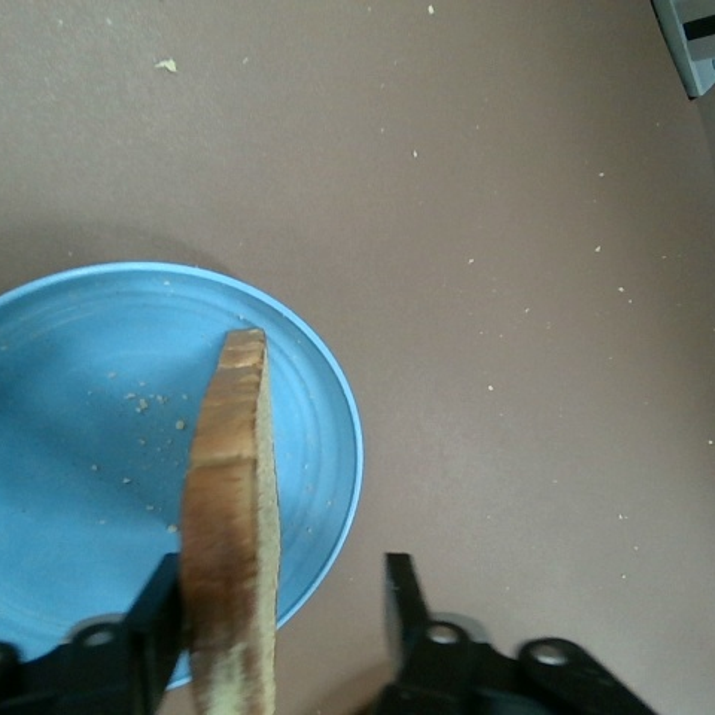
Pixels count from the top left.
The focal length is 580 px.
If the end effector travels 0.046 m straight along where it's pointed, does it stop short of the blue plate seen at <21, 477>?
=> Yes
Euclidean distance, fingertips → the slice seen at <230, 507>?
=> 0.042 m
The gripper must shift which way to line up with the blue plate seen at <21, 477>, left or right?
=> Left
